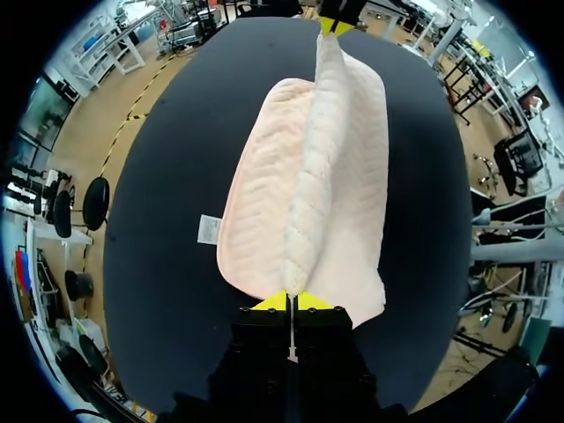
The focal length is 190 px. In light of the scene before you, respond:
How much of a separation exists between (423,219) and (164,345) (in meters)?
0.45

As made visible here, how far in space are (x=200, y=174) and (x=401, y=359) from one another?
0.43 metres

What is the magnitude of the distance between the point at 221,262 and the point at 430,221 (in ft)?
1.00

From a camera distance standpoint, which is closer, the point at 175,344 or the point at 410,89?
the point at 175,344

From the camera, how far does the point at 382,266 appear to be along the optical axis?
0.22m

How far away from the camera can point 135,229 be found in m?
0.21

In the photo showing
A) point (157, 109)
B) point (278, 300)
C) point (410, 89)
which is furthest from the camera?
point (410, 89)

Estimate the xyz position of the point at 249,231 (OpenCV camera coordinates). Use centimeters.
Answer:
(-4.7, 1.5, 22.0)

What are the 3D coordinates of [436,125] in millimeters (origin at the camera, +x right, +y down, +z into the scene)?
(318, -201, 271)

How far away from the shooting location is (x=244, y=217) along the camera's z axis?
0.731 feet

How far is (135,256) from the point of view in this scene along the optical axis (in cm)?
20.9

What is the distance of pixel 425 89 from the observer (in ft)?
0.95

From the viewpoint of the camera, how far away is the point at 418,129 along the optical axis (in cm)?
26.4

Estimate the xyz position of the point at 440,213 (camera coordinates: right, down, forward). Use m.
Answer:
(0.253, -0.008, 0.239)

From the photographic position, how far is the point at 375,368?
0.647 feet

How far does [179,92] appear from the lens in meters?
0.26

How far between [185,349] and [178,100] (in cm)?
42.6

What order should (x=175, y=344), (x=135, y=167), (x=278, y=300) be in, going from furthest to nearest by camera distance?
(x=135, y=167)
(x=175, y=344)
(x=278, y=300)

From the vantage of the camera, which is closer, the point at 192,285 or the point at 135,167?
the point at 192,285

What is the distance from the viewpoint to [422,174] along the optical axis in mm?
248

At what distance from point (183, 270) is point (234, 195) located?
12.2 centimetres

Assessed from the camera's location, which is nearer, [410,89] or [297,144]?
[297,144]

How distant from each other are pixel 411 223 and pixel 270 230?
0.670 feet
